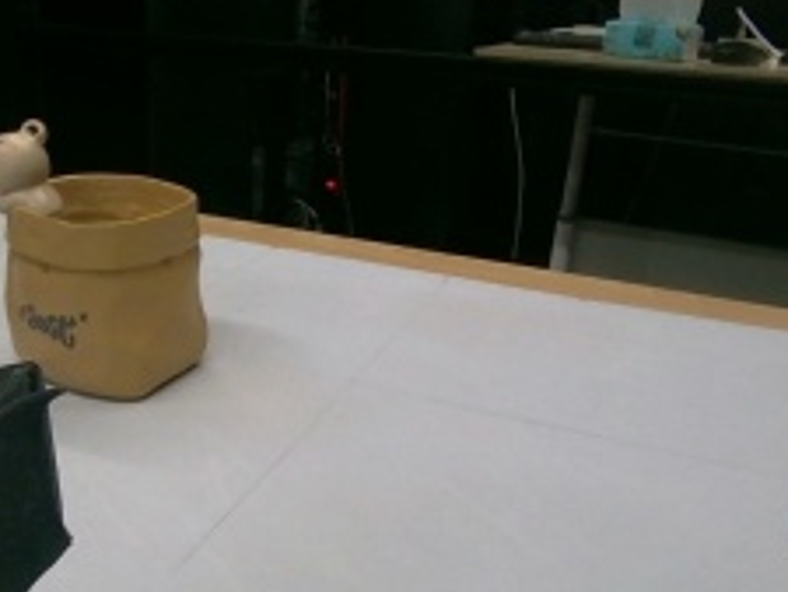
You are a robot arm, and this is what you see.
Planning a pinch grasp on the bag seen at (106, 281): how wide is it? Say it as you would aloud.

eight centimetres

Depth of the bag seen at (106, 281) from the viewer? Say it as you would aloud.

twenty-nine centimetres

